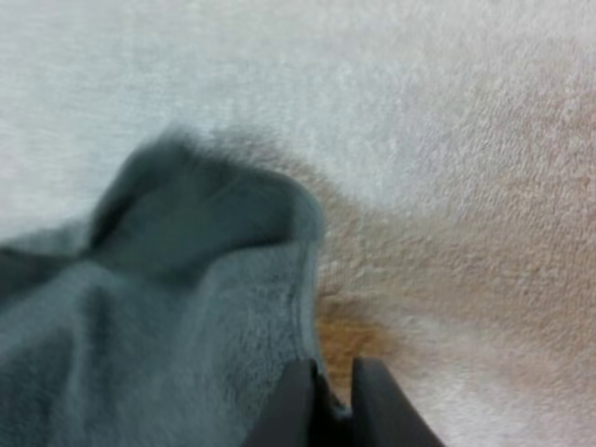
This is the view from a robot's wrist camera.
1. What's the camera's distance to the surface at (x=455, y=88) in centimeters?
roughly 31.6 centimeters
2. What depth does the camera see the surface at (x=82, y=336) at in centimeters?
roughly 32.2 centimeters
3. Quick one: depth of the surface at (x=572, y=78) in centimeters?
roughly 30.8 centimeters
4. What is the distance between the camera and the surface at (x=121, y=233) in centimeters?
roughly 33.0 centimeters
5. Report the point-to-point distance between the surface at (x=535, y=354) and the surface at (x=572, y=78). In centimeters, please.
roughly 15.1 centimeters
